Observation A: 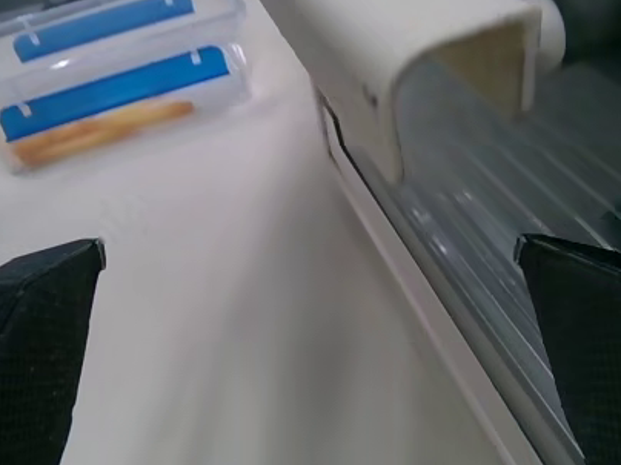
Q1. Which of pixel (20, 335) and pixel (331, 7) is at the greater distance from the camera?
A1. Ranking pixel (20, 335) and pixel (331, 7) by depth, the farther comes out as pixel (331, 7).

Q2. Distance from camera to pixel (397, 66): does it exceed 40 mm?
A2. Yes.

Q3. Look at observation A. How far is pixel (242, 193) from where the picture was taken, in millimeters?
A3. The estimated depth of pixel (242, 193) from the camera is 358 mm.

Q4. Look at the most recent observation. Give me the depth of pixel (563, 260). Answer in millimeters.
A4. Looking through the camera, pixel (563, 260) is about 91 mm away.

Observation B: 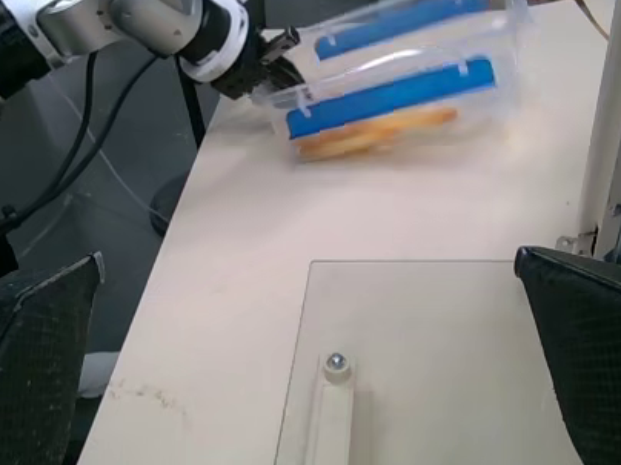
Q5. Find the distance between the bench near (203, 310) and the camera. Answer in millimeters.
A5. The z-distance from the camera to the bench near (203, 310) is 368 mm.

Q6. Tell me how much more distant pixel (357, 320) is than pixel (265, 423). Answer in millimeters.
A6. The range offset of pixel (357, 320) beyond pixel (265, 423) is 48 mm.

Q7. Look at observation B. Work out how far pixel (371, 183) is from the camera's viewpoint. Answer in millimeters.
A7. From where the picture was taken, pixel (371, 183) is about 458 mm away.

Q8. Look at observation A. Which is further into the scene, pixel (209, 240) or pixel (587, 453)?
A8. Of pixel (209, 240) and pixel (587, 453), the more remote from the camera is pixel (209, 240).

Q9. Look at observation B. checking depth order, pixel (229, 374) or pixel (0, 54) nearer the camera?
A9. The nearer to the camera, of pixel (229, 374) and pixel (0, 54), is pixel (229, 374).

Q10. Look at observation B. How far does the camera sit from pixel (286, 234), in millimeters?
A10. In camera coordinates, pixel (286, 234) has a depth of 421 mm.

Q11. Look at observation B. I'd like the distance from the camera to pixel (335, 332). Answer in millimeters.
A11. Relative to the camera, pixel (335, 332) sits at a depth of 343 mm.

